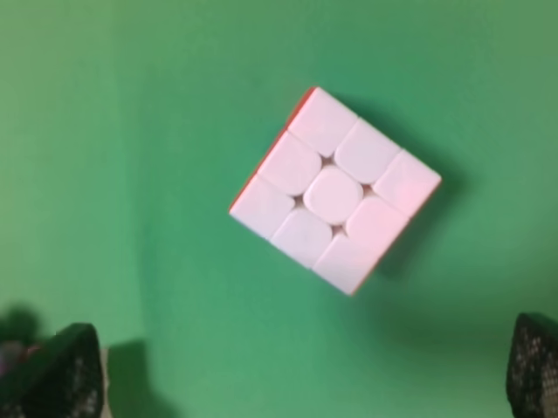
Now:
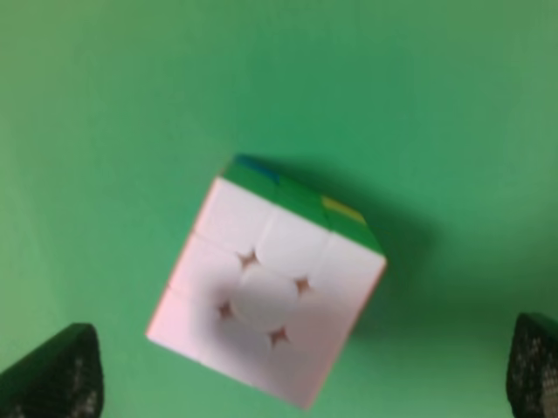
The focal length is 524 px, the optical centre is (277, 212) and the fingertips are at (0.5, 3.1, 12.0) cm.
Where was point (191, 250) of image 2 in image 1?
[282, 143]
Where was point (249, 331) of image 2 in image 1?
[315, 220]
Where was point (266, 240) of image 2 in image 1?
[345, 145]
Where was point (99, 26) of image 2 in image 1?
out of view
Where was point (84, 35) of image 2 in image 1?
out of view
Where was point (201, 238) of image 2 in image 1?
[292, 135]
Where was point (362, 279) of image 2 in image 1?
[420, 189]
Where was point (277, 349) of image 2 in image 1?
[335, 240]
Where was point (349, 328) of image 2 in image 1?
[396, 235]
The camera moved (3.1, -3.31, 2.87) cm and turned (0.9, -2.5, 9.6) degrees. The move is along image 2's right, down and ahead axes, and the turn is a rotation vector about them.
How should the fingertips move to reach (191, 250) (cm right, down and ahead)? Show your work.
Same point in image 1: (282, 143)
Lens distortion: small
Without the rotation = (282, 143) rotated by (-0.9, 2.5, -9.6) degrees = (294, 149)
Shift in x = 294 - 191 = 103 px
Pixels from centre = 294 - 277 = 17 px
Depth = (focal length * move right - pixels from centre * move ahead) / shift = (524 * 3.1 - 17 * 2.87) / 103 = (1624.4 - 48.79) / 103 = 1575.61 / 103 = 15.3 cm
Right of the camera = (x - centre x) * depth / focal length = (191 - 277) * 15.3 / 524 = -2.5 cm
Down from the camera = (y - centre y) * depth / focal length = (250 - 212) * 15.3 / 524 = 1.1 cm
From the fingertips = (right, down, depth) - fingertips = (-2.5, 1.1, 15.3) - (0.5, 3.1, 12.0) = (-3.0, -2.0, 3.3) cm
Would the fingertips close on that exact spot? no
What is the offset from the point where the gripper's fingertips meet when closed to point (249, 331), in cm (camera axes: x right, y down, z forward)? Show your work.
Same point in image 1: (315, 220)
Lens distortion: small
Without the rotation = (315, 220) rotated by (-0.9, 2.5, -9.6) degrees = (339, 220)
Shift in y = 220 - 331 = -111 px
Pixels from centre = 220 - 212 = 8 px
Depth = (focal length * move down - pixels from centre * move ahead) / shift = (524 * (-3.31) - 8 * 2.87) / (-111) = (-1734.44 - 22.96) / (-111) = -1757.4 / (-111) = 15.8 cm
Right of the camera = (x - centre x) * depth / focal length = (249 - 277) * 15.8 / 524 = -0.8 cm
Down from the camera = (y - centre y) * depth / focal length = (331 - 212) * 15.8 / 524 = 3.6 cm
From the fingertips = (right, down, depth) - fingertips = (-0.8, 3.6, 15.8) - (0.5, 3.1, 12.0) = (-1.3, 0.5, 3.8) cm
Would the fingertips close on that exact spot? no
